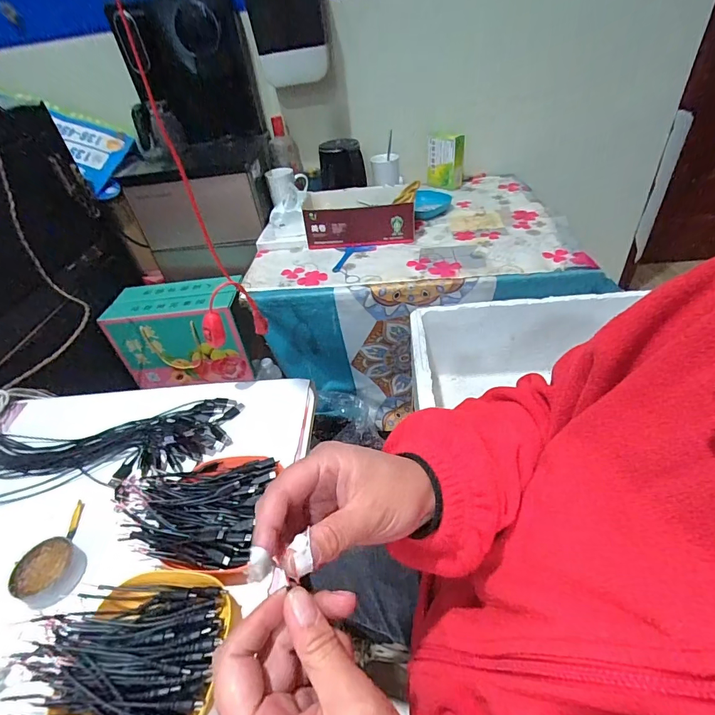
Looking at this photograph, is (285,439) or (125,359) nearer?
(285,439)

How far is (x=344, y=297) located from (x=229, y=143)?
57.0 centimetres

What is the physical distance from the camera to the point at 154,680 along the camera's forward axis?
1.098ft

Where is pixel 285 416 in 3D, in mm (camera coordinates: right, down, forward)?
(-106, 86, 584)

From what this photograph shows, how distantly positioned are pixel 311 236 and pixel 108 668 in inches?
32.16

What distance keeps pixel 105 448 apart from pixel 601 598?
597 millimetres

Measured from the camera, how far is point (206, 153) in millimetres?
1057

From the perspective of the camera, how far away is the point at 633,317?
0.853 ft

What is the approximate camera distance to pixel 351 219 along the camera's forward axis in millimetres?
894

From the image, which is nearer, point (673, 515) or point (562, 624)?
point (673, 515)

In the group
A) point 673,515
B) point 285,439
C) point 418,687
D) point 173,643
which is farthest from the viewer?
point 285,439

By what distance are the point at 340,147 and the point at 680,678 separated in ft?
3.491

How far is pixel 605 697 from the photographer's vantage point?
187 millimetres

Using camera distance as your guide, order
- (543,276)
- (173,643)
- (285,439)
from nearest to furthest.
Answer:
(173,643) < (285,439) < (543,276)

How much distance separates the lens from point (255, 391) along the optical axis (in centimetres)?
63.2

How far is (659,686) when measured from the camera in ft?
0.566

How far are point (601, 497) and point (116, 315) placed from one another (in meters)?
1.013

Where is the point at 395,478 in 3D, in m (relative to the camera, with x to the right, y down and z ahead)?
(0.025, 0.079, 0.261)

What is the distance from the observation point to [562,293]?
0.783m

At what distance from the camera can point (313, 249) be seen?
0.951 m

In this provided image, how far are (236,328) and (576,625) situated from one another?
0.899 m

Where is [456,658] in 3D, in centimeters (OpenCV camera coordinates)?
(7.3, 22.2, 29.4)

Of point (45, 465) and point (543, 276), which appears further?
point (543, 276)
